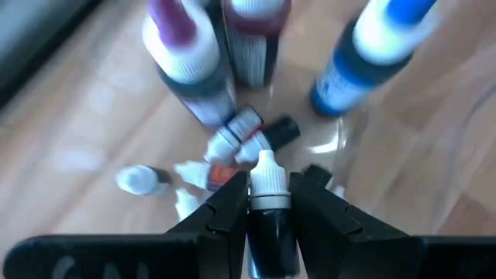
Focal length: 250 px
Prompt: Measure how far the blue-tipped bottle at 395,23 sits above or below the gripper's centerline in the wrist view.
Response: 65mm up

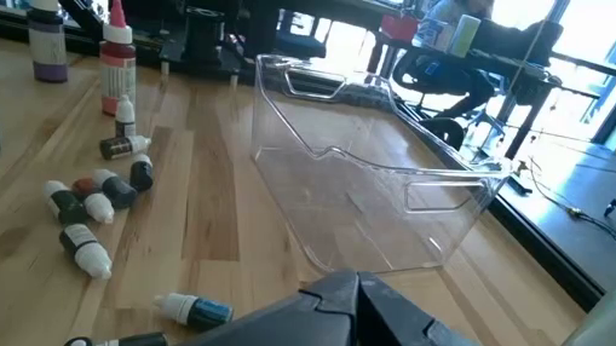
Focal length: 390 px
Prompt: Measure how far the red-capped bottle sits above or below the gripper's centerline in the wrist view.
Response: 78mm up

